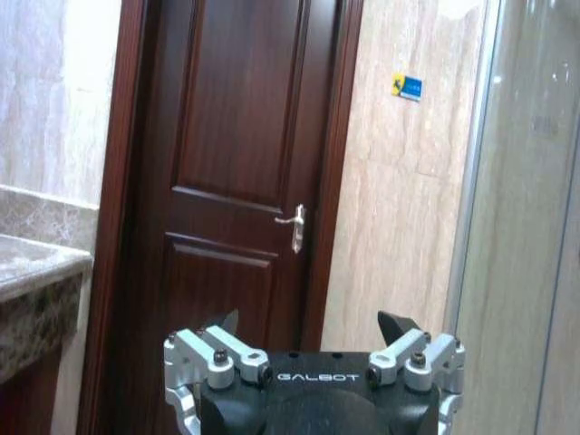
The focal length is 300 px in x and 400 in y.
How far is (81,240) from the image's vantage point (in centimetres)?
102.3

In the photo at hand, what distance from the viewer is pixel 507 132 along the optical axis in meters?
1.06

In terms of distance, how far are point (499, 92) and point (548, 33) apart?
192 mm

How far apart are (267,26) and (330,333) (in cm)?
93.4

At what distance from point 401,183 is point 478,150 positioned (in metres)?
0.32

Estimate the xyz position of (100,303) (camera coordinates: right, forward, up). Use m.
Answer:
(-0.668, 1.017, -0.212)

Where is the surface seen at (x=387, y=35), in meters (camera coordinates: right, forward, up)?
(0.362, 1.131, 0.535)

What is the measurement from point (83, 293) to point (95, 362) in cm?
19.0

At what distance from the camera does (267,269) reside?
47.25 inches

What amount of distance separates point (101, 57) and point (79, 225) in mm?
450

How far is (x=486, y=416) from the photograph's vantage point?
94.9cm

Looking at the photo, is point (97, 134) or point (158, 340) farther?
point (158, 340)

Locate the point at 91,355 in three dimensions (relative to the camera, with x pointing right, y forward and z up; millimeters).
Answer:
(-702, 1024, -351)

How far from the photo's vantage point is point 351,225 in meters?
1.13

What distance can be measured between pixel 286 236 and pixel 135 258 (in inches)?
23.05

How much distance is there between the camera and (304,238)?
1.20m

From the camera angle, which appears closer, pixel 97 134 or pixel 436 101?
pixel 97 134

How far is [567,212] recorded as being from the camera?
79.7cm

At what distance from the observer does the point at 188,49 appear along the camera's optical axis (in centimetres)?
113.1

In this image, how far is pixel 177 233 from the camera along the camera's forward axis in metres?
1.15
